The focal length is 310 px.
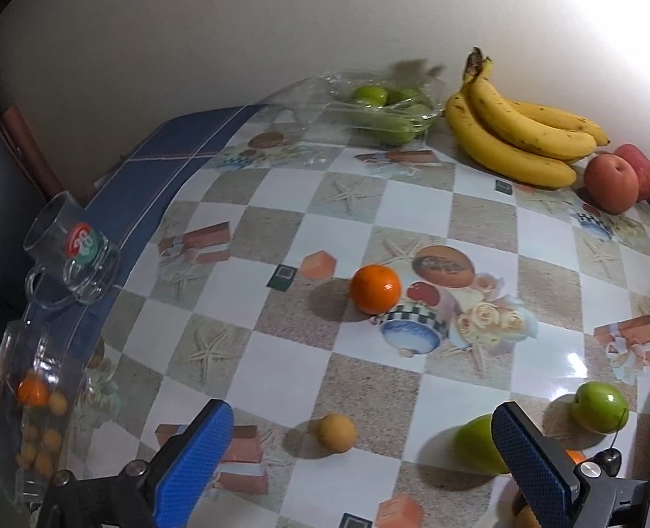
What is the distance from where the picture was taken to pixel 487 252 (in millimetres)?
240

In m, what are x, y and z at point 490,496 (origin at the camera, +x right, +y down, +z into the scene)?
(0.102, 0.144, 0.134)

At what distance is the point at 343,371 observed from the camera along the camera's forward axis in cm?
20.4

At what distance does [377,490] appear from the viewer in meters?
0.153

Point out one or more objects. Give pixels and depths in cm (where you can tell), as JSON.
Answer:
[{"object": "orange", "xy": [376, 289], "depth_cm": 20.5}, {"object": "small tan fruit", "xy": [336, 434], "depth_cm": 16.2}, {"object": "glass bowl", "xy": [20, 410]}, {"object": "green mango", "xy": [479, 445], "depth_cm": 13.5}, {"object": "glass mug", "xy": [71, 253]}, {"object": "green apple", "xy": [599, 406], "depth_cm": 12.4}]

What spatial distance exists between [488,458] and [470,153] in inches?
11.71

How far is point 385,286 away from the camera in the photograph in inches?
8.10

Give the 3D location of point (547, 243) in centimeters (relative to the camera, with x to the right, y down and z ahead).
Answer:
(20.2, -2.6, 23.3)

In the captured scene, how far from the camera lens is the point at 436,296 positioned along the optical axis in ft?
0.741

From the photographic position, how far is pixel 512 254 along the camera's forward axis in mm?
234

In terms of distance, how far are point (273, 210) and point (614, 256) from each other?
352mm

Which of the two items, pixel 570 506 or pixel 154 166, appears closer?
pixel 570 506

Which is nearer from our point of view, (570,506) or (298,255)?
(570,506)

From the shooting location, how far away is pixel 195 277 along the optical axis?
0.907 feet

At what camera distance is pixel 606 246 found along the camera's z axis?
22.2cm

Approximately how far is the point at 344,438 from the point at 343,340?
74 mm

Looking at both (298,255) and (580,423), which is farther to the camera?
(298,255)

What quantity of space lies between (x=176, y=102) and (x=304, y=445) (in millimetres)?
648
